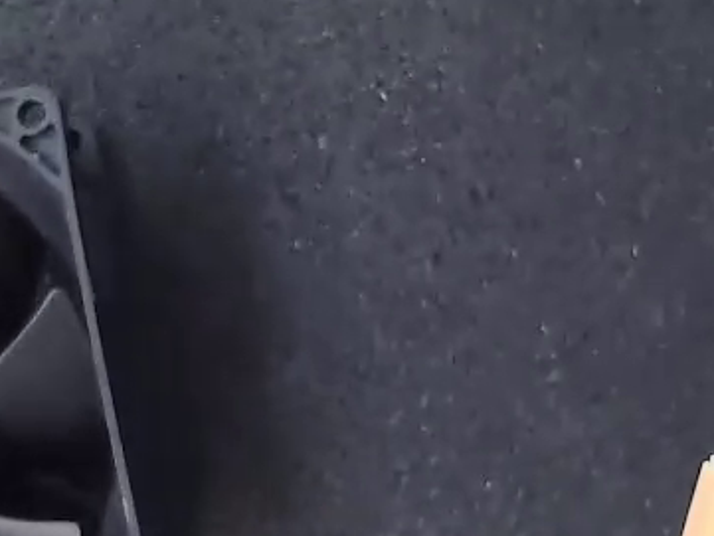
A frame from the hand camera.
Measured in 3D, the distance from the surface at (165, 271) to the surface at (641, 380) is 4 inches.
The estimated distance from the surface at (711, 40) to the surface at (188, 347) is 5 inches.
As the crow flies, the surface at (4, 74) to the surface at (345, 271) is 3 inches.
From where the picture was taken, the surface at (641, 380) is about 8 inches away.
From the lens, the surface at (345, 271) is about 8 inches away.
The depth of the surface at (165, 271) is 8 inches.
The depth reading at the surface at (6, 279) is 7 inches.
